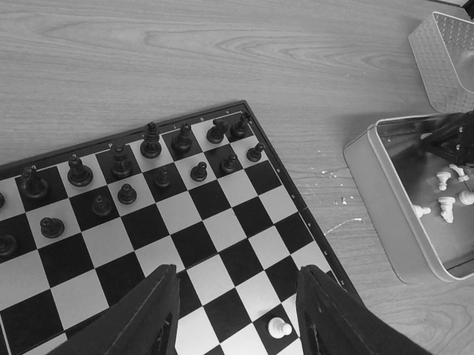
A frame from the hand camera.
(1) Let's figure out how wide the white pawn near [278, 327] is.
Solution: 1.8 cm
